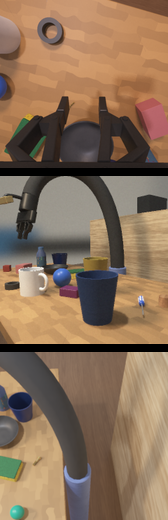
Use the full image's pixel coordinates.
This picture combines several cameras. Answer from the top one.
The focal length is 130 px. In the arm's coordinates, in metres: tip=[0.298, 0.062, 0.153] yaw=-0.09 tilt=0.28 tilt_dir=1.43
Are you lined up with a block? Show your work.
Block: pixel (153, 118)
Going straight down, the gripper lands at: (87, 76)
Error right in the picture ~ 0.148 m
Error up in the picture ~ -0.088 m
Picture right, in the arm's axes = (cos(yaw), sin(yaw)) = (cos(-0.09), sin(-0.09)) = (0.996, -0.090)
Picture up, in the arm's axes = (-sin(yaw), cos(yaw)) = (0.090, 0.996)
Move = error right * picture right + error up * picture up = 0.148 * (0.996, -0.090) + (-0.088) * (0.090, 0.996) = (0.139, -0.101) m
New position = tip + move = (0.298, 0.062) + (0.139, -0.101) = (0.437, -0.039) m
Distance to move = sqrt(0.139**2 + (-0.101)**2) = 0.172 m
Lined up (within 0.02 m)? 0.172 >= 0.02, so no
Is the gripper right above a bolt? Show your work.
Bolt: pixel (71, 104)
Going straight down, the gripper lands at: (87, 76)
Error right in the picture ~ -0.041 m
Error up in the picture ~ -0.071 m
Picture right, in the arm's axes = (cos(yaw), sin(yaw)) = (cos(-0.09), sin(-0.09)) = (0.996, -0.090)
Picture up, in the arm's axes = (-sin(yaw), cos(yaw)) = (0.090, 0.996)
Move = error right * picture right + error up * picture up = -0.041 * (0.996, -0.090) + (-0.071) * (0.090, 0.996) = (-0.047, -0.067) m
New position = tip + move = (0.298, 0.062) + (-0.047, -0.067) = (0.251, -0.005) m
Distance to move = sqrt((-0.047)**2 + (-0.067)**2) = 0.082 m
Lined up (within 0.02 m)? 0.082 >= 0.02, so no
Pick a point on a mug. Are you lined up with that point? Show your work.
Mug: pixel (1, 35)
Going straight down, the gripper lands at: (87, 76)
Error right in the picture ~ -0.151 m
Error up in the picture ~ 0.083 m
Picture right, in the arm's axes = (cos(yaw), sin(yaw)) = (cos(-0.09), sin(-0.09)) = (0.996, -0.090)
Picture up, in the arm's axes = (-sin(yaw), cos(yaw)) = (0.090, 0.996)
Move = error right * picture right + error up * picture up = -0.151 * (0.996, -0.090) + 0.083 * (0.090, 0.996) = (-0.143, 0.096) m
New position = tip + move = (0.298, 0.062) + (-0.143, 0.096) = (0.155, 0.158) m
Distance to move = sqrt((-0.143)**2 + 0.096**2) = 0.172 m
Lined up (within 0.02 m)? 0.172 >= 0.02, so no
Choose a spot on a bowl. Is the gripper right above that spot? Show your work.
Bowl: pixel (81, 142)
Going straight down, the gripper lands at: (87, 76)
Error right in the picture ~ -0.017 m
Error up in the picture ~ -0.177 m
Picture right, in the arm's axes = (cos(yaw), sin(yaw)) = (cos(-0.09), sin(-0.09)) = (0.996, -0.090)
Picture up, in the arm's axes = (-sin(yaw), cos(yaw)) = (0.090, 0.996)
Move = error right * picture right + error up * picture up = -0.017 * (0.996, -0.090) + (-0.177) * (0.090, 0.996) = (-0.033, -0.175) m
New position = tip + move = (0.298, 0.062) + (-0.033, -0.175) = (0.265, -0.113) m
Distance to move = sqrt((-0.033)**2 + (-0.175)**2) = 0.178 m
Lined up (within 0.02 m)? 0.178 >= 0.02, so no
